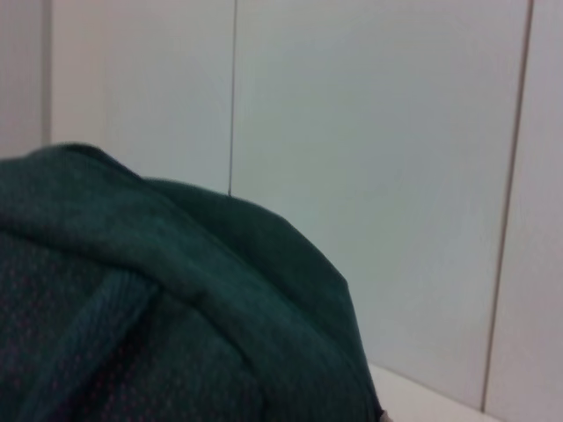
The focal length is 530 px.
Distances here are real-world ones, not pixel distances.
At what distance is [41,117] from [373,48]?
1.033 meters

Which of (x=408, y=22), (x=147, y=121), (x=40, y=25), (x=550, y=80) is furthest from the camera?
(x=40, y=25)

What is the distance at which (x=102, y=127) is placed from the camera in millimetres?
1008

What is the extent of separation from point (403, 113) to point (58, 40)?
97.0 cm

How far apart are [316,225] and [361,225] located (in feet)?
0.212

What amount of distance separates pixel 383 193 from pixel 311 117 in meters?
0.129

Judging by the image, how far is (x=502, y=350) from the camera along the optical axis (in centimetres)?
45.2

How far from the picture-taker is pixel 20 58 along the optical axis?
1264 mm

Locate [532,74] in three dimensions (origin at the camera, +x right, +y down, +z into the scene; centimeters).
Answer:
(19.2, -10.9, 42.1)

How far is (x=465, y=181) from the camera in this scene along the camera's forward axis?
0.466 meters

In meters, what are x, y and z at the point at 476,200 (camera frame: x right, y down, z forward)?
(0.162, -0.011, 0.460)

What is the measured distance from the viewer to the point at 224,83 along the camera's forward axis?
2.321 feet

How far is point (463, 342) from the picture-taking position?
0.477 metres

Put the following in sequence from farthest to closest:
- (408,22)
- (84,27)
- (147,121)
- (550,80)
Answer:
1. (84,27)
2. (147,121)
3. (408,22)
4. (550,80)

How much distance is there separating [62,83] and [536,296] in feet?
3.566

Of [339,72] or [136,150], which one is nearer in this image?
[339,72]

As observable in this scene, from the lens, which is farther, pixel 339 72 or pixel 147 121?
pixel 147 121

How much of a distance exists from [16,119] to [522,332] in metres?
1.230

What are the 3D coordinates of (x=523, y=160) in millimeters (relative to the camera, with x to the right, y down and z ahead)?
(189, -42, 430)

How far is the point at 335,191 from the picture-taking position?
576 mm

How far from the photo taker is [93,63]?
104.9 centimetres

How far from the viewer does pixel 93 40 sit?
3.432 feet
